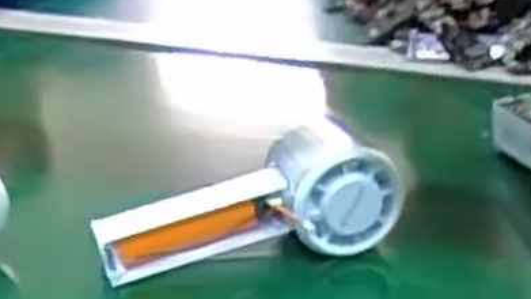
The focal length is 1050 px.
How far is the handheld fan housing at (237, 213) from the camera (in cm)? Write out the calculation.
Opposite edges: (103, 266), (397, 167)
Actual size ~ 15.8 cm
Size in pixels = sqrt((397 - 103)**2 + (266 - 167)**2) = 310 px
Distance from the camera = focal length * actual size / size in pixels = 1050 * 15.8 / 310 = 53.5 cm
